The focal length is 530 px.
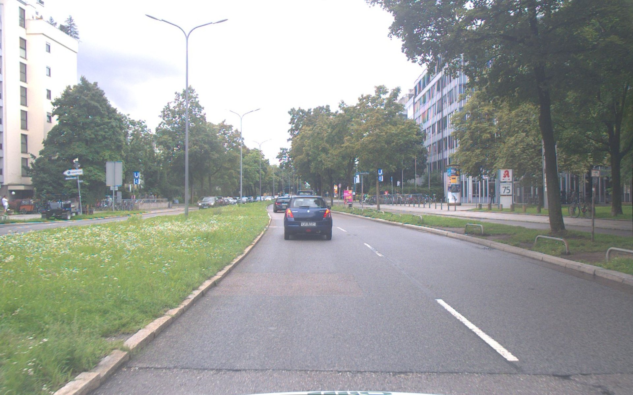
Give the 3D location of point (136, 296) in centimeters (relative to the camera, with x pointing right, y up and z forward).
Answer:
(-237, -124, 680)

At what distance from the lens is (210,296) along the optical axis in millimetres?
8134

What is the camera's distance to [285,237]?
19.4 m

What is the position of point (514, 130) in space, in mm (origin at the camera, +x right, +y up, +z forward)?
(16501, 5253, 45678)

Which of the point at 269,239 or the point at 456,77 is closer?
the point at 269,239

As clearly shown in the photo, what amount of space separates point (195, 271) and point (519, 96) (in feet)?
44.1

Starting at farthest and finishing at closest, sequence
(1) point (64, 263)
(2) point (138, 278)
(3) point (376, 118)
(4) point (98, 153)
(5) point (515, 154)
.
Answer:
(4) point (98, 153)
(5) point (515, 154)
(3) point (376, 118)
(1) point (64, 263)
(2) point (138, 278)

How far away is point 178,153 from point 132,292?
75.6m

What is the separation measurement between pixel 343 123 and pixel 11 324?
4432 centimetres

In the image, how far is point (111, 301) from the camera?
6435 millimetres

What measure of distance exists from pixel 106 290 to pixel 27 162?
6938 centimetres

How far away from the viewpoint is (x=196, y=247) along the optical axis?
42.8 feet

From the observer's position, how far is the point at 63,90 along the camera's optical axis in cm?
7188

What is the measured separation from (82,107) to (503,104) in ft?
190

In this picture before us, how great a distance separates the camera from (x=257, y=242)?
16.4 meters

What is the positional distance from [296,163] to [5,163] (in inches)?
1481

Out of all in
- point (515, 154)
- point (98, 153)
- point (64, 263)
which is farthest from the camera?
point (98, 153)

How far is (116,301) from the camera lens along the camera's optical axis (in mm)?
6481

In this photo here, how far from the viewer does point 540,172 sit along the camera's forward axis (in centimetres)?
4458

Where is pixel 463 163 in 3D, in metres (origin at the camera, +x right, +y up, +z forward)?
(14.95, 3.15, 56.14)

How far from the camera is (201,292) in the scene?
26.0ft

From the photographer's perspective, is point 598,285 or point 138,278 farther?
point 598,285

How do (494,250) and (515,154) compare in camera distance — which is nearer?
(494,250)
